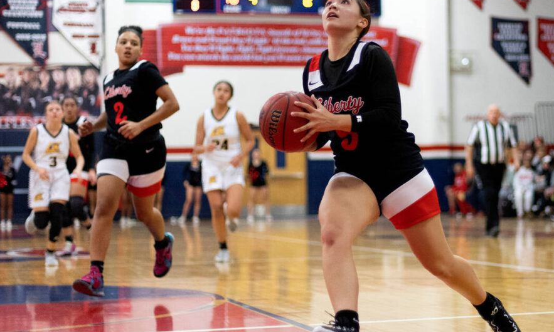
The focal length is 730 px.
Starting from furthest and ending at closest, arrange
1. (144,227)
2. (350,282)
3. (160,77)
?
1. (144,227)
2. (160,77)
3. (350,282)

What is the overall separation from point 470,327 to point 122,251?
227 inches

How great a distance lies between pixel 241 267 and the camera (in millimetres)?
6932

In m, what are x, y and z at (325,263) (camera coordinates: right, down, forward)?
(0.19, 0.38, 2.89)

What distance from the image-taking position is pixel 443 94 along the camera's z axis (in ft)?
61.5

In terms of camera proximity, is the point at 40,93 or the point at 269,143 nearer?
the point at 269,143

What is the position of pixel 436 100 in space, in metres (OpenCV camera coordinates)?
(4.04, -1.66, 18.64)

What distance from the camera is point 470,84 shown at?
19.1 metres

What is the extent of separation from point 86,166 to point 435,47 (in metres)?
12.0

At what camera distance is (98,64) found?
1657 cm

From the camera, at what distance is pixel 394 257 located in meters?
7.83

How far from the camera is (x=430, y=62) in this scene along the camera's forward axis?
18.6 meters

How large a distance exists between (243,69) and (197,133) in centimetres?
1049

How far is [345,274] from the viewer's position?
2815 mm

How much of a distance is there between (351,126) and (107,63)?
14.5 meters

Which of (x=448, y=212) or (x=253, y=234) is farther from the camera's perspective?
(x=448, y=212)

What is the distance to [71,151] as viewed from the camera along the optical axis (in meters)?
8.10

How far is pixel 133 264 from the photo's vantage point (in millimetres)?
7289

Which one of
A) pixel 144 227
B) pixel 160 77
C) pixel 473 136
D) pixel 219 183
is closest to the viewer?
pixel 160 77

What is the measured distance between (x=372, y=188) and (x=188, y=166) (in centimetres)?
1359

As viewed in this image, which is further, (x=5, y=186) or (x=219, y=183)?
(x=5, y=186)

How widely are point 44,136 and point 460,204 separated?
12469 millimetres

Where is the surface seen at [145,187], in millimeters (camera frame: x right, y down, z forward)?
(-917, 151, 5099)
